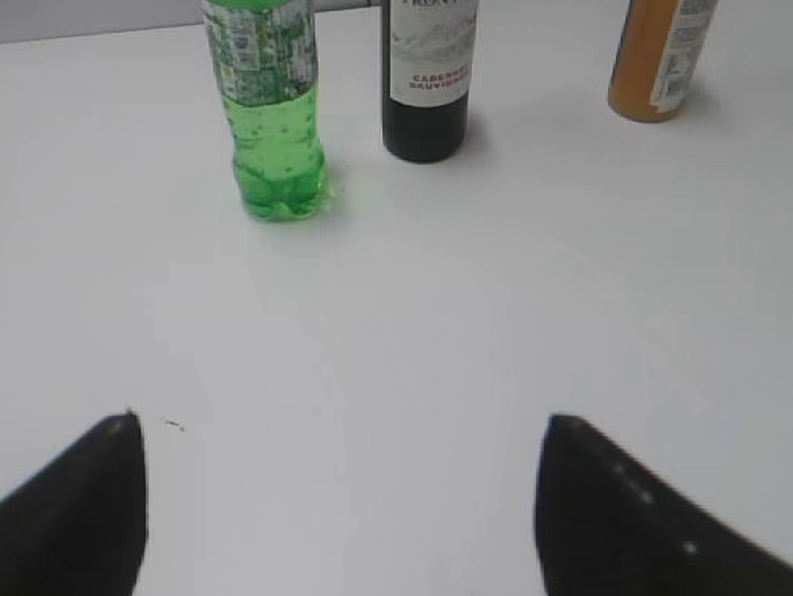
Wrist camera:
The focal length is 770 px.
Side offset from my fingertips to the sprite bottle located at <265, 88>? 4 centimetres to the left or so.
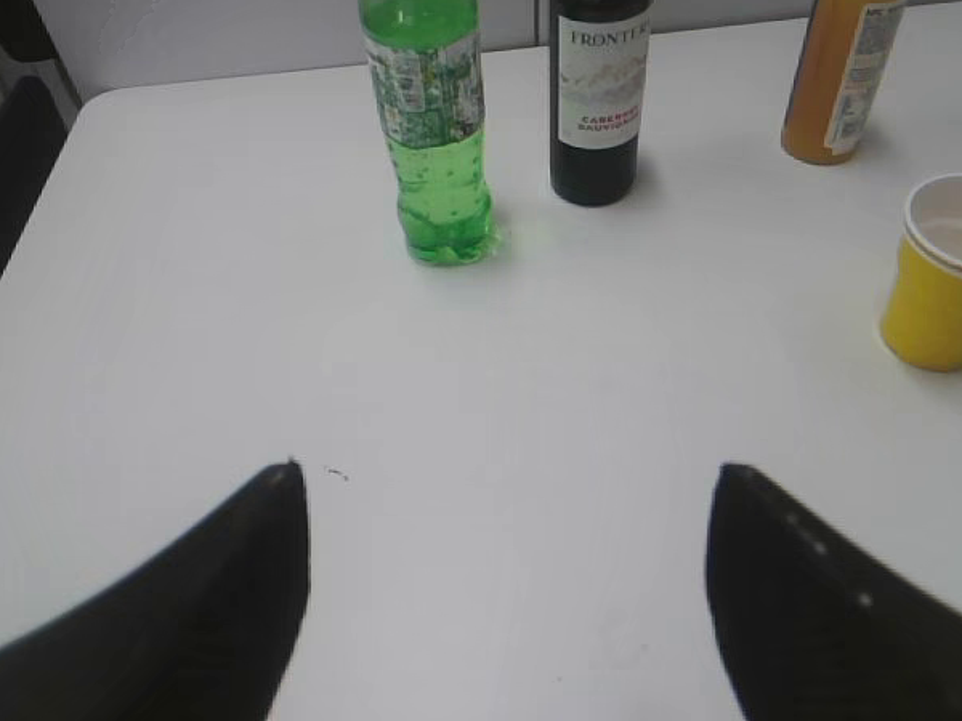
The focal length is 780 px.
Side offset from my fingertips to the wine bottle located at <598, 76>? 6 centimetres to the right or so.
